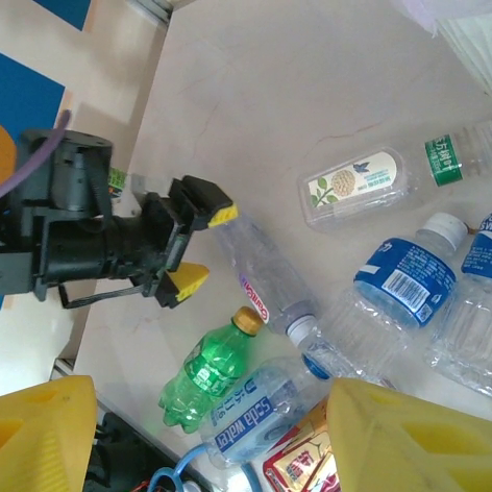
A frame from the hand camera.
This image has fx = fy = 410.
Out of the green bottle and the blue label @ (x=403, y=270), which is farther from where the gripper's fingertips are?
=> The green bottle.
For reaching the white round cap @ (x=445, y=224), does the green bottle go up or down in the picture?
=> Up.
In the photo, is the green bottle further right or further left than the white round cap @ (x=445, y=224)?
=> Left.
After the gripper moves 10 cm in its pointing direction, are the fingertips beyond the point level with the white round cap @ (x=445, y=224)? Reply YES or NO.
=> NO.
